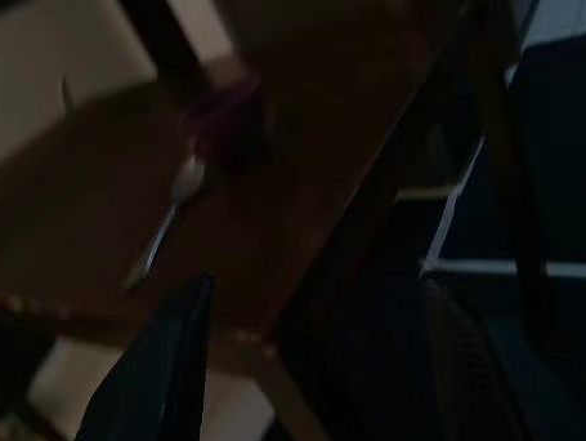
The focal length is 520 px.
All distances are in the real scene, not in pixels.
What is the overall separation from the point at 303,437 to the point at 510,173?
2.018ft

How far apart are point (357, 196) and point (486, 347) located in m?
0.322

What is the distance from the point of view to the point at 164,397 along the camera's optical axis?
7.1 centimetres

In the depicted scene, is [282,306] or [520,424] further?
[282,306]

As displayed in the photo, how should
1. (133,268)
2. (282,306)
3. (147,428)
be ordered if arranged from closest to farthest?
(147,428), (282,306), (133,268)

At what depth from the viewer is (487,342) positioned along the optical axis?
0.271 feet

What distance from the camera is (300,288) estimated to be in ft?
1.108

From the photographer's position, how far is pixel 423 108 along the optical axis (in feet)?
1.687

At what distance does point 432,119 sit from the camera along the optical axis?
53.5 cm

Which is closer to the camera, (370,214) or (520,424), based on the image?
(520,424)

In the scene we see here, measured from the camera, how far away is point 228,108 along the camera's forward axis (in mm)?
509

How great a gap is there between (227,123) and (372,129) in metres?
0.142

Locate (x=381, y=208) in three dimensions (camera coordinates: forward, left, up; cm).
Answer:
(43.9, -7.3, 1.0)

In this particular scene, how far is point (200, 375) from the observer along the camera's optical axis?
0.289 feet

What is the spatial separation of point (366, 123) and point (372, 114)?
0.054ft

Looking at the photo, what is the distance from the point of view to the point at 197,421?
0.286 feet

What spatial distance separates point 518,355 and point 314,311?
0.273m

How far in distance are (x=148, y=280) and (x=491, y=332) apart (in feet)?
1.238

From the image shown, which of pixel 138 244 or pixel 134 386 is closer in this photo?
pixel 134 386

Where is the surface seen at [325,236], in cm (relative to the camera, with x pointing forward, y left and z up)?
(36.7, -2.2, -1.1)

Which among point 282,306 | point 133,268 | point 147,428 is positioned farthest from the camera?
point 133,268

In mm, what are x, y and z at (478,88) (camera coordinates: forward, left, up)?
(764, -264, 189)

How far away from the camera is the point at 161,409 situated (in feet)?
0.228
